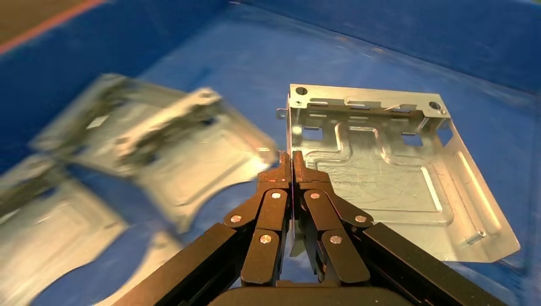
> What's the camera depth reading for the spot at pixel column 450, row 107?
Its depth is about 33.3 centimetres.
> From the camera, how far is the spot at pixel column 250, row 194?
It's about 26.3 centimetres away.
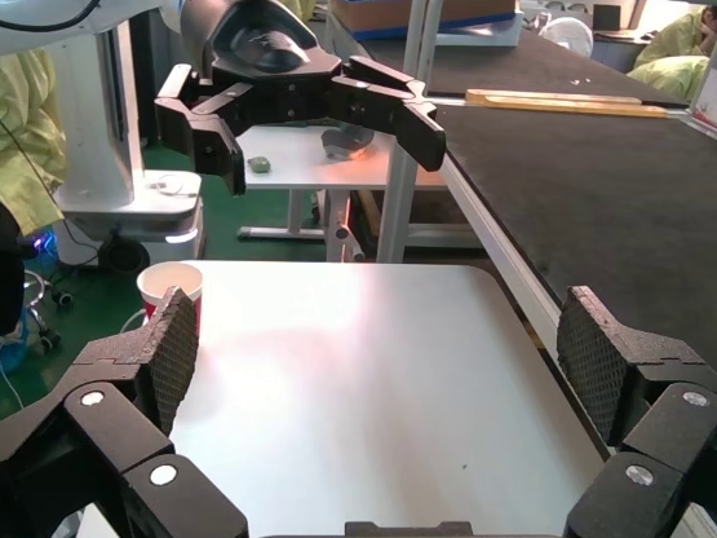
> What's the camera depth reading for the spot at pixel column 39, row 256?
Its depth is about 208.4 centimetres.
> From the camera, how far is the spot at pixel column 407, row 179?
It's about 114.3 centimetres away.
